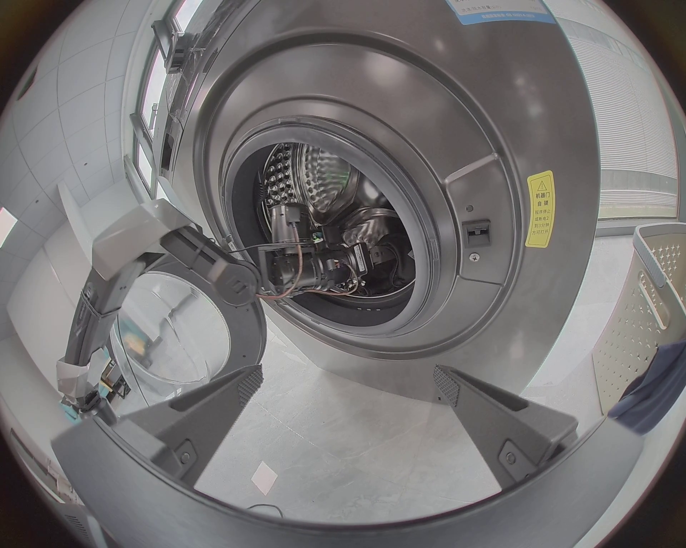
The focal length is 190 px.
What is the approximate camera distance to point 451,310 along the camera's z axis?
18.0 cm

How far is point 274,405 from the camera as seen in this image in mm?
573

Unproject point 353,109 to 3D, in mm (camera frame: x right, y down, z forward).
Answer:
(7, -117, 105)

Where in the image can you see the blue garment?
(657,389)

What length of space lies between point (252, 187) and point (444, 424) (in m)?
0.636

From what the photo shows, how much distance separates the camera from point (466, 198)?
0.111 meters

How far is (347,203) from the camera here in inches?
18.93

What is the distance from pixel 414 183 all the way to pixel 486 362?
0.813 feet

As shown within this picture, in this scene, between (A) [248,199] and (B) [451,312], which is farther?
(A) [248,199]

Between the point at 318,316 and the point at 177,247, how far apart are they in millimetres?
255

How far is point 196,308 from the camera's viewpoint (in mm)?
301

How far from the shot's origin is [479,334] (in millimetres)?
175

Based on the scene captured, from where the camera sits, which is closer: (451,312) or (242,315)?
(451,312)

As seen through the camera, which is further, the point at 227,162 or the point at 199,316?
the point at 199,316

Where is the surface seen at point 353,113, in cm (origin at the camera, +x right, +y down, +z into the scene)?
(0.7, -11.5, 10.8)

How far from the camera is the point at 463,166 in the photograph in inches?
3.85

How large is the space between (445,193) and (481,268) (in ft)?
0.232

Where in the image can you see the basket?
[643,314]

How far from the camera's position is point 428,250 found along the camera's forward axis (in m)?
0.150
